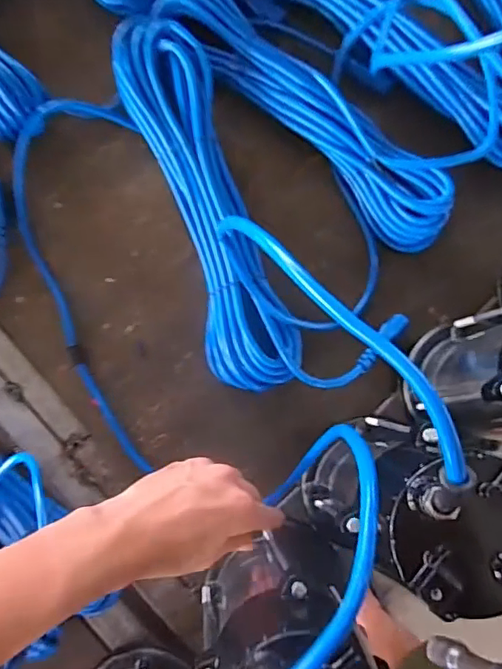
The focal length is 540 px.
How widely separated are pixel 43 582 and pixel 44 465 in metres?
0.23

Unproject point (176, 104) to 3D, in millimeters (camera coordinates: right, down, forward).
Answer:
(-71, -211, 514)

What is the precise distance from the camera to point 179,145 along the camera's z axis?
1.681ft

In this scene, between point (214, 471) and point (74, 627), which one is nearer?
point (214, 471)

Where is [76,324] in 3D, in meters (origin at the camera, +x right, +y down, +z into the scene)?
(-0.174, -0.010, 0.528)

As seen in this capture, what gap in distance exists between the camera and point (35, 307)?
1.744 ft

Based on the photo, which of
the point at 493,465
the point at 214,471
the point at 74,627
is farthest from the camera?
the point at 74,627

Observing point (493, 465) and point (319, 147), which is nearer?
point (493, 465)

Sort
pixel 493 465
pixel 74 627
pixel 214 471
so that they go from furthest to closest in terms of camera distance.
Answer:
pixel 74 627
pixel 214 471
pixel 493 465

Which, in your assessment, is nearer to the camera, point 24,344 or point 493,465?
point 493,465

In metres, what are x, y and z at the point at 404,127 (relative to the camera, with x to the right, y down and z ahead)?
(0.150, -0.205, 0.574)

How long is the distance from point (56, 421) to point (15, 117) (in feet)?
0.96

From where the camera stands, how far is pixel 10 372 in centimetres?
51.6

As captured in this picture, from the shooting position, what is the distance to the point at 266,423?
533 millimetres

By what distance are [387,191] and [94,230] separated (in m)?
0.29

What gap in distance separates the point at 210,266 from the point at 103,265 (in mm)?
117

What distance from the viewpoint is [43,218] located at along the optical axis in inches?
21.29

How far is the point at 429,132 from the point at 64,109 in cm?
36.2

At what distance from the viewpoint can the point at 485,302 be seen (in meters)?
0.55

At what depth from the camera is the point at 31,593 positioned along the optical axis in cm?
27.0

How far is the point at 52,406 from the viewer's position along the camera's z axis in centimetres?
51.4

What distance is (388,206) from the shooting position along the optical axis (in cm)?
53.3

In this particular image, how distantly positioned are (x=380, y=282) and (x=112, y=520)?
34.8 centimetres
